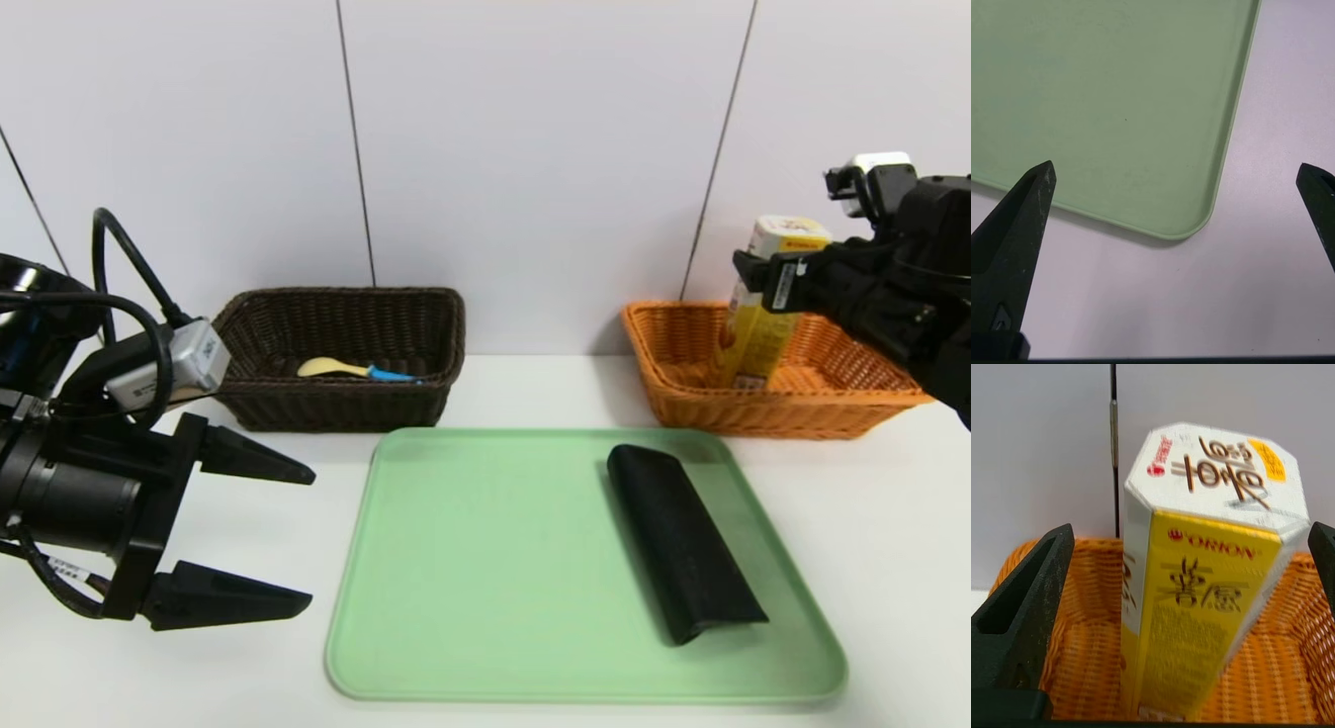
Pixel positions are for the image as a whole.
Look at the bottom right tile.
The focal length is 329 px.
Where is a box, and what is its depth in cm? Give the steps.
Pixel: (1200, 591)
Endpoints: (1122, 568), (1279, 579)
Apparent size = √((1279 − 1122)² + (579 − 568)²) = 157 px
Actual size ≈ 5.9 cm
Depth = focal length × actual size ÷ apparent size = 329 × 5.9 ÷ 157 = 12.4 cm
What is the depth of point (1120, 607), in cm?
31.6
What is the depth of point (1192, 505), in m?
0.103
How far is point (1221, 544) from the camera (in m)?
0.103
